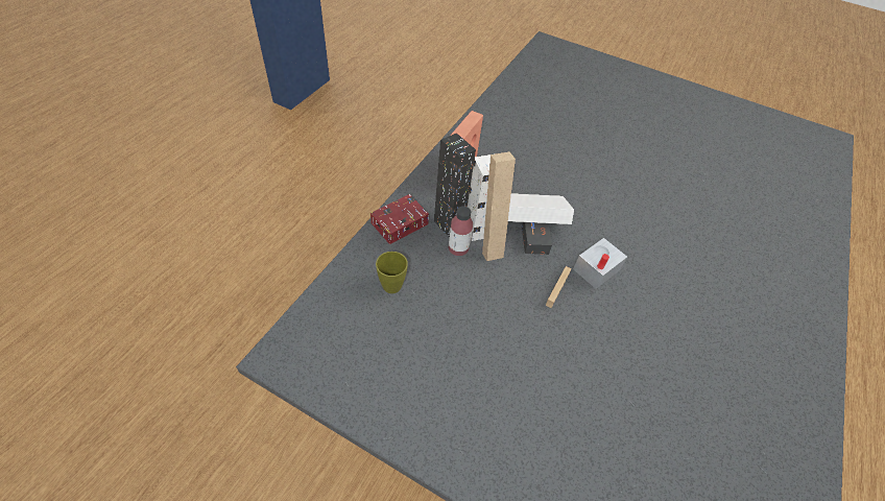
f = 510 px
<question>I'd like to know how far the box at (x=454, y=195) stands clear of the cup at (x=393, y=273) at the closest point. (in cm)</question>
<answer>15.6</answer>
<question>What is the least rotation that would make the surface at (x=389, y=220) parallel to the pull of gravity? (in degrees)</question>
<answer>90</answer>
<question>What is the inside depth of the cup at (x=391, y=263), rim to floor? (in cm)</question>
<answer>7.5</answer>
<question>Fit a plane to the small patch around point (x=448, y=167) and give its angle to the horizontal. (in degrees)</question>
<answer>90</answer>
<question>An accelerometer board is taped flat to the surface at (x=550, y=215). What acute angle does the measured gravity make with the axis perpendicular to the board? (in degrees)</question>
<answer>62</answer>
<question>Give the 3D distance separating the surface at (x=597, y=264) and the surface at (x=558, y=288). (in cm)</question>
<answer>10.0</answer>
